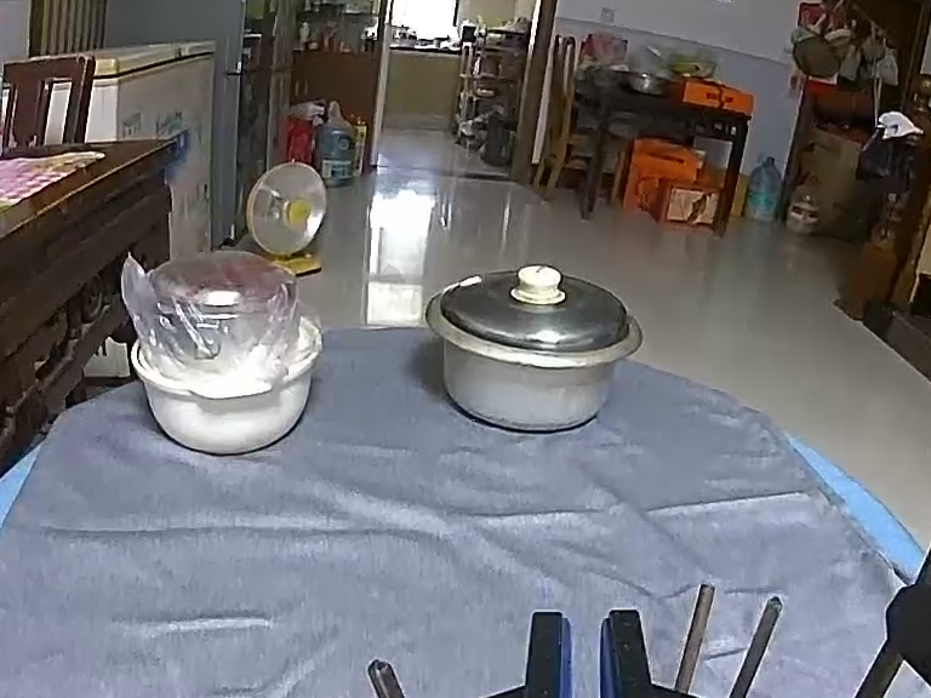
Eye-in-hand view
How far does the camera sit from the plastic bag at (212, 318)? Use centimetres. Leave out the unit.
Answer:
56.6
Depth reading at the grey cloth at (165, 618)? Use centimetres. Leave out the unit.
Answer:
45.5
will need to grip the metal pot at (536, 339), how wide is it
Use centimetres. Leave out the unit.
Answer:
20.2
